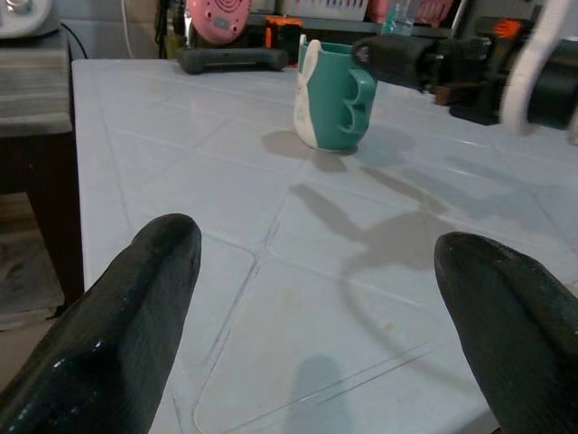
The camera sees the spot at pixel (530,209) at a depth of 329 mm.
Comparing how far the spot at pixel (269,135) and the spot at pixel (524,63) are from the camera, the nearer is the spot at pixel (524,63).
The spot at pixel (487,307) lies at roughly 76 mm from the camera.
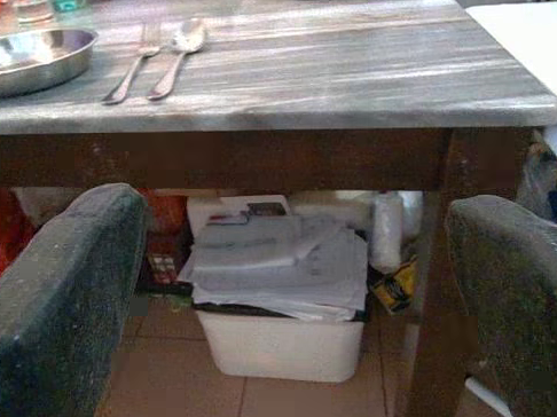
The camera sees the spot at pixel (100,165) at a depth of 410 mm.
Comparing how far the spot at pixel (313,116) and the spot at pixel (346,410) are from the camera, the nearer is the spot at pixel (313,116).
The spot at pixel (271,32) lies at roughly 533 mm from the camera.
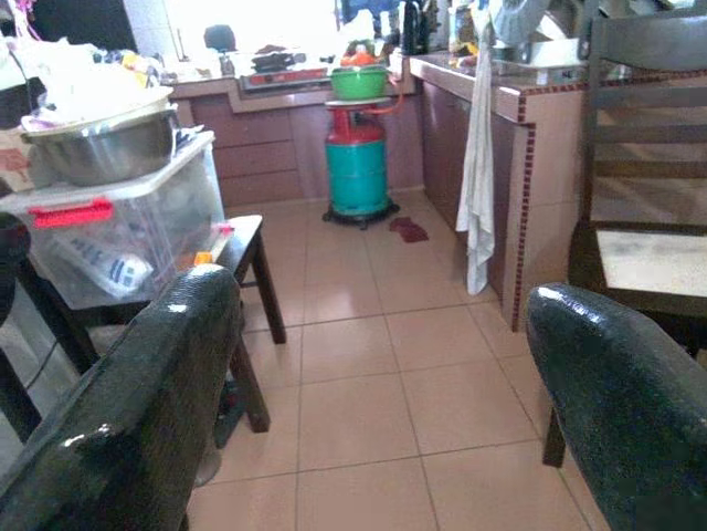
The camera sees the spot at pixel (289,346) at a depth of 1408 mm.
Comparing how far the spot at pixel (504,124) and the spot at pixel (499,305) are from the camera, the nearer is the spot at pixel (504,124).
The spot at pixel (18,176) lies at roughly 840 mm from the camera.
